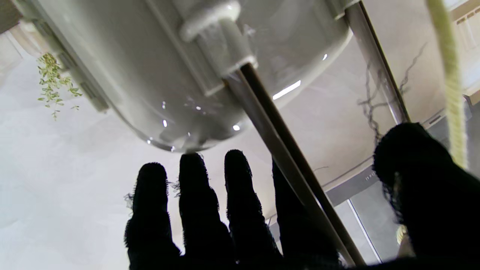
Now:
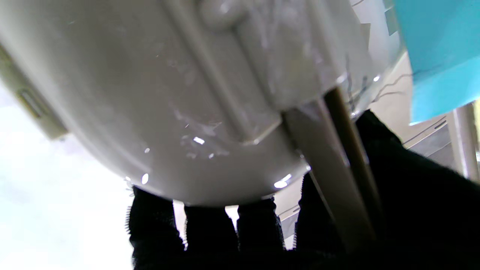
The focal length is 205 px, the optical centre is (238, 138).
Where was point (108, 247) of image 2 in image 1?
[117, 243]
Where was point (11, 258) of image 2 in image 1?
[24, 256]
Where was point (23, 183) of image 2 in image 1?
[37, 181]
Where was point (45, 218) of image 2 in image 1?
[57, 215]
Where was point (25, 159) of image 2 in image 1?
[40, 158]
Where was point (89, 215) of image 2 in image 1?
[99, 211]
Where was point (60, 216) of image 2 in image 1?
[72, 213]
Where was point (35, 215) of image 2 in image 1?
[48, 212]
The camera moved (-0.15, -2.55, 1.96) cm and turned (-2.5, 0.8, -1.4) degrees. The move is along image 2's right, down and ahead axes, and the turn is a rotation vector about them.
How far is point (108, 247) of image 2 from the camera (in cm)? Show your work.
Match in image 1: (117, 243)
Lens distortion: small
Corrected for the turn = (117, 243) rotated by (2.5, -0.8, 1.4) degrees = (113, 230)
Shift in y = 230 - 247 = -17 px
Pixels from centre = 230 - 138 = 92 px
Depth = (focal length · move down - pixels from centre · move ahead) / shift = (205 · (-2.55) - 92 · 1.96) / (-17) = (-522.75 - 180.32) / (-17) = -703.07 / (-17) = 41.4 cm
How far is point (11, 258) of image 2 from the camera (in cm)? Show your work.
Match in image 1: (24, 256)
Lens distortion: too large to triangulate
Depth by eye ≈ 39.0 cm
